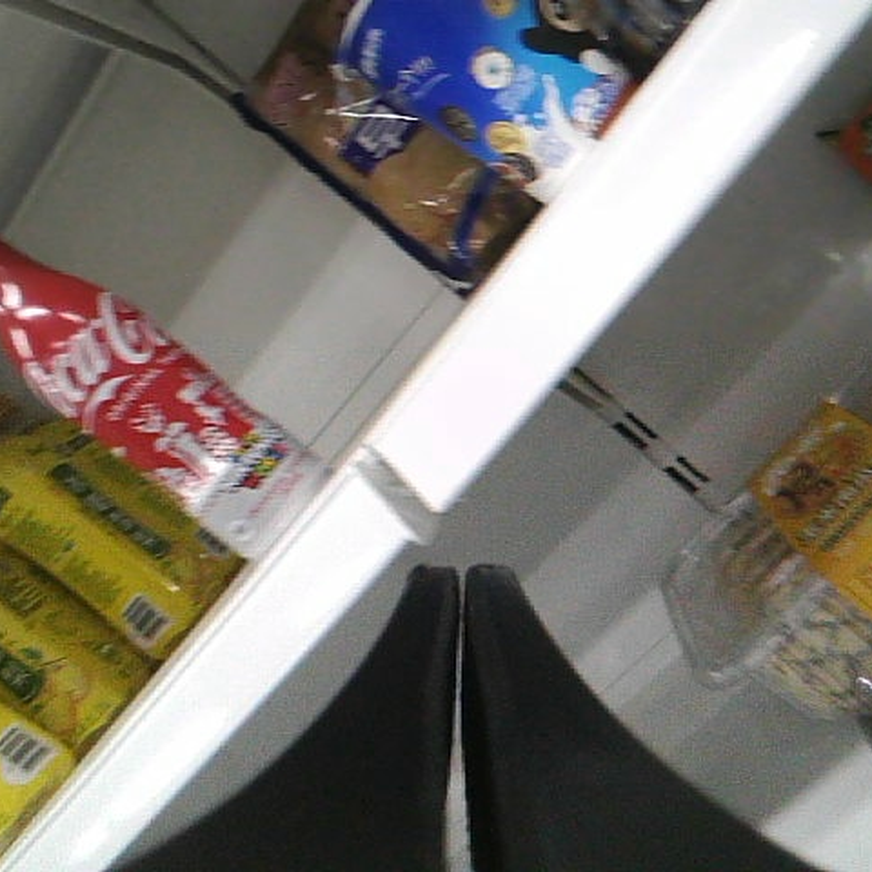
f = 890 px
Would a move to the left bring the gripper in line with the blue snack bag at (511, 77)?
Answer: No.
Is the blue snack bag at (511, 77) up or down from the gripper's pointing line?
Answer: Up.
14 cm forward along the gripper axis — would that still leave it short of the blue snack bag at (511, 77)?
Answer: Yes.
